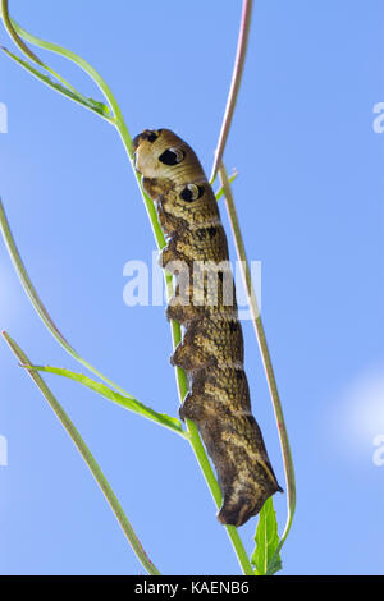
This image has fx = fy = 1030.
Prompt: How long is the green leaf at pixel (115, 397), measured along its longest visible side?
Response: 0.033 meters

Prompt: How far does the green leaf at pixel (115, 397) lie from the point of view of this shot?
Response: 0.192 meters

